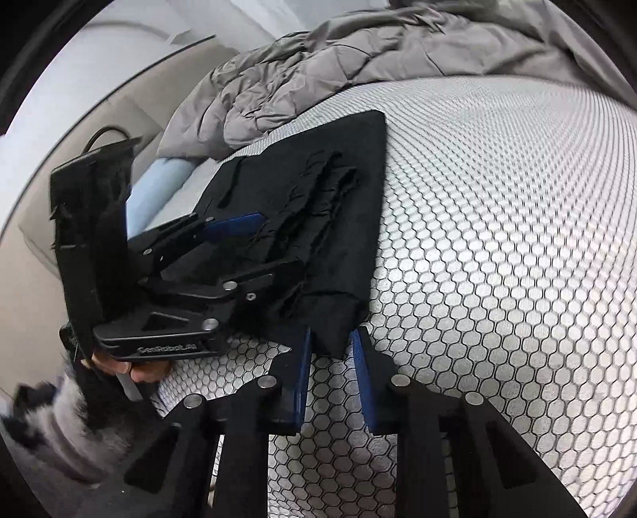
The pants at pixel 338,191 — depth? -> 17.9 centimeters
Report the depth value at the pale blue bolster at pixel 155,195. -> 70.2 centimeters
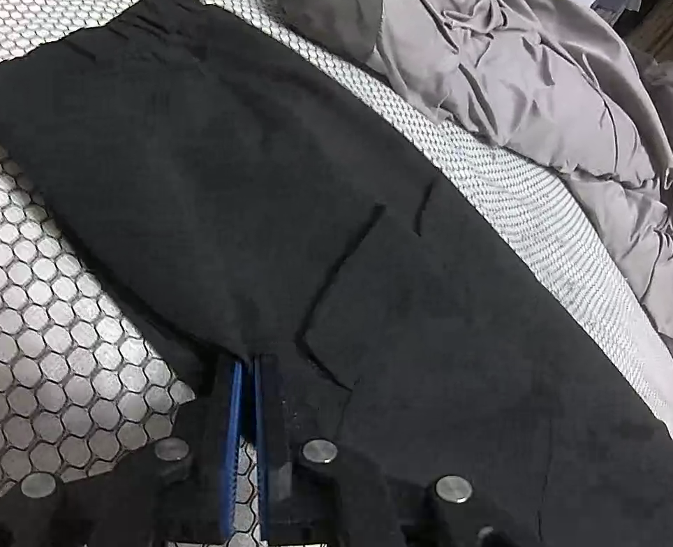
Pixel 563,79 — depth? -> 57.6 centimeters
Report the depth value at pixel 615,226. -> 64.1 centimeters
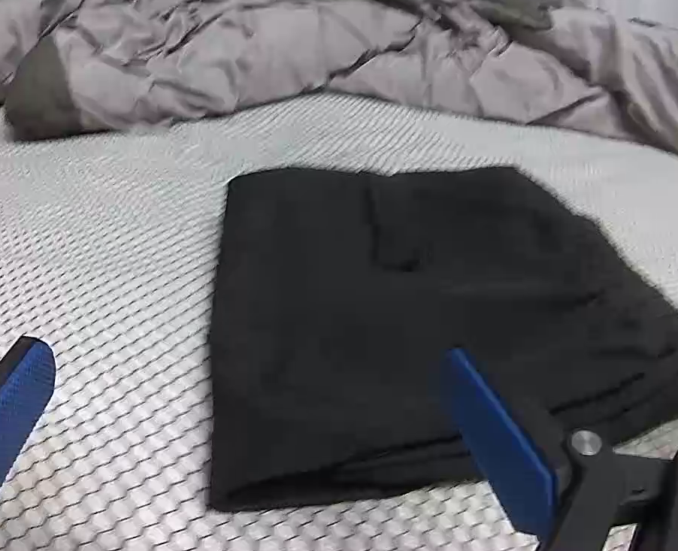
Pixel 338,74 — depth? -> 79.4 centimeters
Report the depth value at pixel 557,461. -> 7.5 centimeters
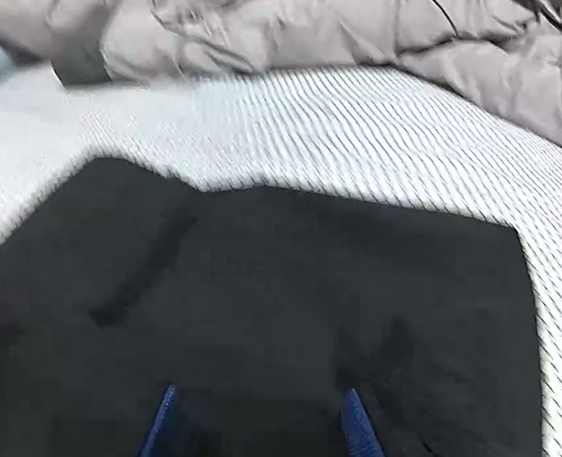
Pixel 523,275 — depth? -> 21.0 centimeters
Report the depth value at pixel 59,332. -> 16.2 centimeters
